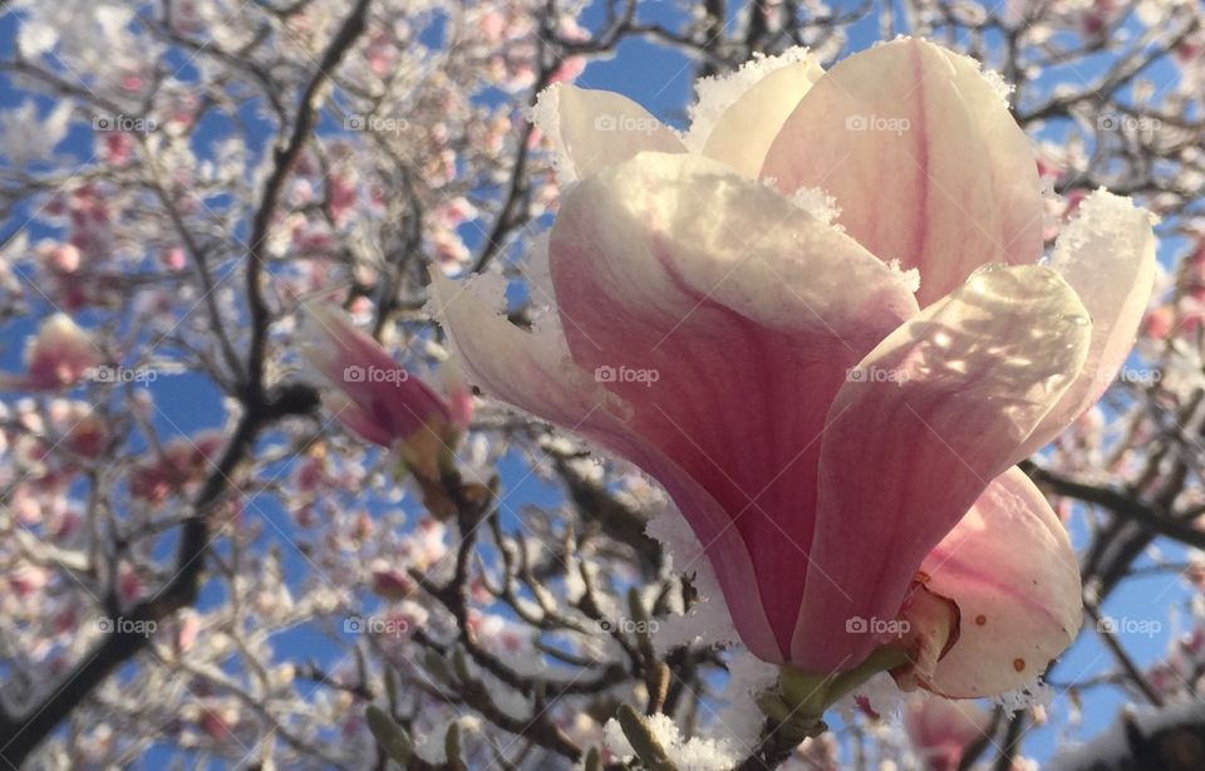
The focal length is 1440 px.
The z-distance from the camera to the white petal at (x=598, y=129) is 22 centimetres.
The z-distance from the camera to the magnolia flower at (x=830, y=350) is 20 centimetres.
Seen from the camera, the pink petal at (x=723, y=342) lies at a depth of 20 centimetres.
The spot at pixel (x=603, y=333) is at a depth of 20 centimetres.
